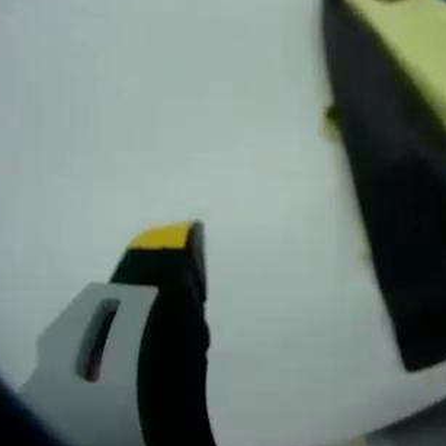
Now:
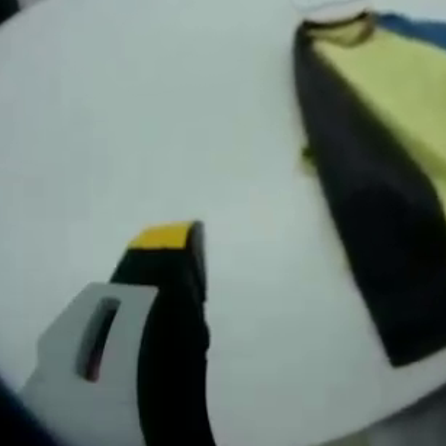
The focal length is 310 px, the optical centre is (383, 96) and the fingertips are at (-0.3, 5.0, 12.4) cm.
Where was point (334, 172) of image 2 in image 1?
[362, 139]
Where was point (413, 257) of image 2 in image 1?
[442, 248]
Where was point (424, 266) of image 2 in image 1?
out of view
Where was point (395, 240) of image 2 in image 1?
[426, 226]
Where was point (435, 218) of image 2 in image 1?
out of view
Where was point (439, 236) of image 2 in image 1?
out of view
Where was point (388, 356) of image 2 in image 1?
[403, 358]
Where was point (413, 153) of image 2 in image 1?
out of view
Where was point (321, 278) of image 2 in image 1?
[338, 263]
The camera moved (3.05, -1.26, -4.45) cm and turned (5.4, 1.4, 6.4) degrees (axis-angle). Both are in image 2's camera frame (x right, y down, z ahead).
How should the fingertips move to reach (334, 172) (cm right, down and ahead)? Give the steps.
Match in image 1: (362, 139)
Lens distortion: small
Corrected for the turn = (362, 139) rotated by (-5.4, -1.4, -6.4) degrees = (361, 172)
Parallax in x = 361 − 334 = 27 px
Pixels from centre = 361 − 383 = -22 px
Depth = (focal length × move right − pixels from centre × move ahead) / parallax = (310 × 3.05 − (-22) × (-4.45)) / 27 = (945.5 − 97.9) / 27 = 847.6 / 27 = 31.4 cm
Right of the camera ≈ -5.1 cm
Down from the camera ≈ 7.9 cm
From the fingertips = (right, down, depth) − fingertips = (-5.1, 7.9, 31.4) − (-0.3, 5.0, 12.4) = (-4.8, 2.9, 19.0) cm
Between the fingers? no
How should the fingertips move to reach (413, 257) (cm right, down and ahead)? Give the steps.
Match in image 1: (442, 248)
Lens distortion: too large to triangulate
Depth ≈ 26.8 cm
Right of the camera ≈ 2.8 cm
Down from the camera ≈ 15.5 cm
From the fingertips = (right, down, depth) − fingertips = (2.8, 15.5, 26.8) − (-0.3, 5.0, 12.4) = (3.1, 10.5, 14.4) cm
Between the fingers? no
